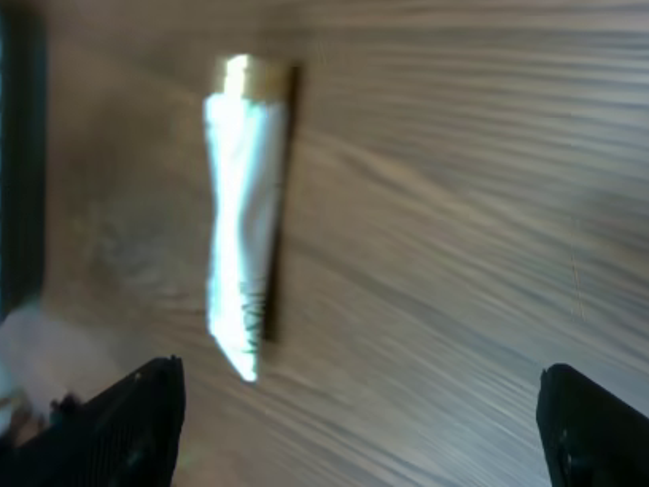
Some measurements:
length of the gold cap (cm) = 5
